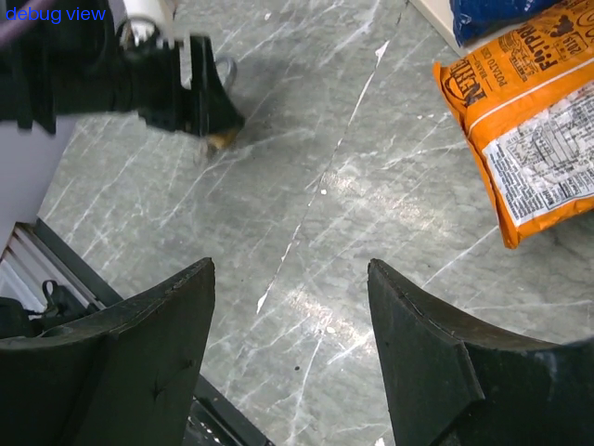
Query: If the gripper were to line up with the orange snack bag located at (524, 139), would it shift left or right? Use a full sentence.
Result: To reach the orange snack bag located at (524, 139), the hand has to go right.
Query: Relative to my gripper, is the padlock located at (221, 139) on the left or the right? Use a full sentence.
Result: To reach the padlock located at (221, 139), the hand has to go left.
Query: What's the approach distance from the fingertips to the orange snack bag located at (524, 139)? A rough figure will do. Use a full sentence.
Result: Projected onto the approach axis, the distance from the fingertips to the orange snack bag located at (524, 139) comes to 12 cm.
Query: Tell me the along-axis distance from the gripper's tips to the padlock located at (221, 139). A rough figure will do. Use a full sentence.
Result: The fingertips would draw even with the padlock located at (221, 139) after a forward move of 28 cm.
